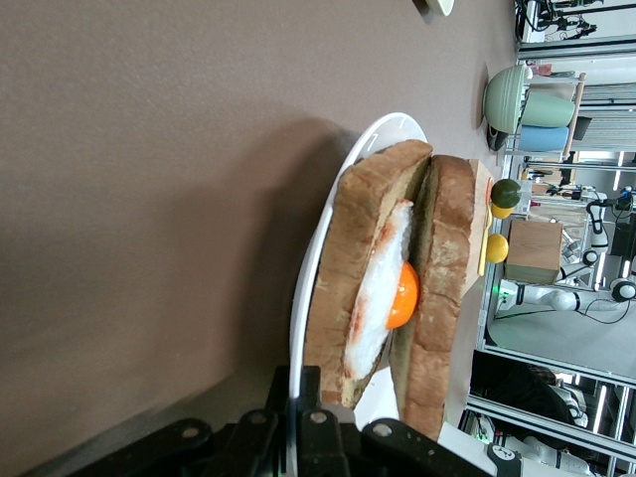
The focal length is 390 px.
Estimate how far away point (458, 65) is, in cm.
46.0
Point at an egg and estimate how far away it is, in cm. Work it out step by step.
Position in the image: (368, 335)
Opposite edges: (356, 379), (400, 201)
Apparent span = sqrt((400 - 356)**2 + (379 - 201)**2) = 183 px
Real span ~ 8.0 cm
Depth = focal length * real span / apparent span = 390 * 8.0 / 183 = 17.0 cm
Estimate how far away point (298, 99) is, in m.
0.170
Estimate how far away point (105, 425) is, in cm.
10.7
